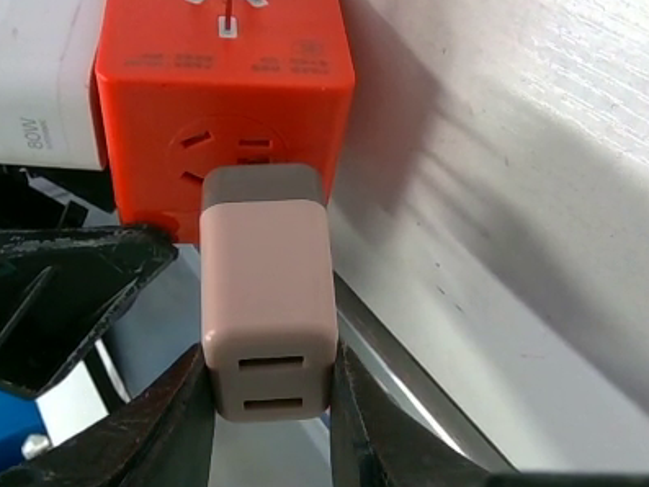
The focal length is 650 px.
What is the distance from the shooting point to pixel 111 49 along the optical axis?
0.146 metres

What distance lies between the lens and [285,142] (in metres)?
0.160

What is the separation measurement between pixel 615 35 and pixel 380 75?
0.074 m

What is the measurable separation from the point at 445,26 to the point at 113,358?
84.3 centimetres

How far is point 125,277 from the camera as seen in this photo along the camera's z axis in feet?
0.613

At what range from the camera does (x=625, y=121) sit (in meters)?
0.122

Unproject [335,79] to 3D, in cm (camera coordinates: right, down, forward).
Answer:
(0.2, -3.8, 15.1)

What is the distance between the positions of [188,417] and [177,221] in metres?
0.082

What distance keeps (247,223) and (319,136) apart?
4.0 centimetres

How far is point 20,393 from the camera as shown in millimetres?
209

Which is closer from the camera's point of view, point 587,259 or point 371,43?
point 587,259

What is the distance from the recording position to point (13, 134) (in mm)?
164

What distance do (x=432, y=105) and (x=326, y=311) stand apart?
7.2cm

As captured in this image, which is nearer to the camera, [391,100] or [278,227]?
[278,227]

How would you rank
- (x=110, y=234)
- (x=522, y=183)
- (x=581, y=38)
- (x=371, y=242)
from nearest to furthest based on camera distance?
(x=581, y=38), (x=522, y=183), (x=110, y=234), (x=371, y=242)

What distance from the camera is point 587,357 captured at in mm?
147

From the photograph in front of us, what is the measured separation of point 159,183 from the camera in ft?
0.545

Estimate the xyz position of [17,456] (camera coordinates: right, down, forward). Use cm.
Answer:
(-130.7, 90.5, 261.2)

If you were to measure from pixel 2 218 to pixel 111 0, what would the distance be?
0.125 metres

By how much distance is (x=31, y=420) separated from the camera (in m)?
2.602

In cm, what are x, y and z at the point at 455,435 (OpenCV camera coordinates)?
(4.2, 6.1, 20.3)

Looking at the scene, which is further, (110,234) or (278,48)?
(110,234)

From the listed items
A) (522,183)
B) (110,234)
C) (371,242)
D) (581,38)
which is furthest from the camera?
(371,242)
